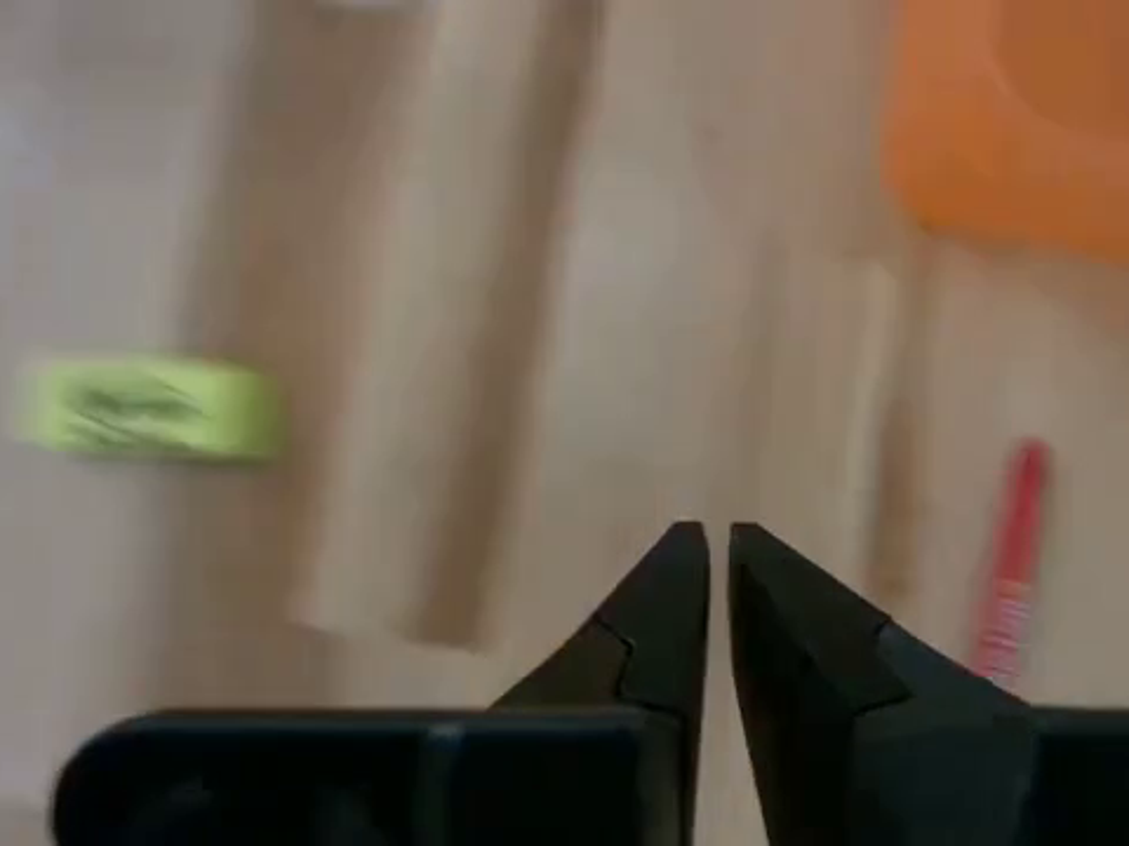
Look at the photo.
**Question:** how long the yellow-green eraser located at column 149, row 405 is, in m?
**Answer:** approx. 0.059 m

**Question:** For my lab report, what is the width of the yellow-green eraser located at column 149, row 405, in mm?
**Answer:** approx. 24 mm

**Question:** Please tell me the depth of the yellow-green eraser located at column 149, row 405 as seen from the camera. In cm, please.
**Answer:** approx. 17.8 cm

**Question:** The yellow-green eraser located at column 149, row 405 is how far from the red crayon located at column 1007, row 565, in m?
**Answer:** approx. 0.216 m

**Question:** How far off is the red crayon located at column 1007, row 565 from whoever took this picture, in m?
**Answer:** approx. 0.198 m

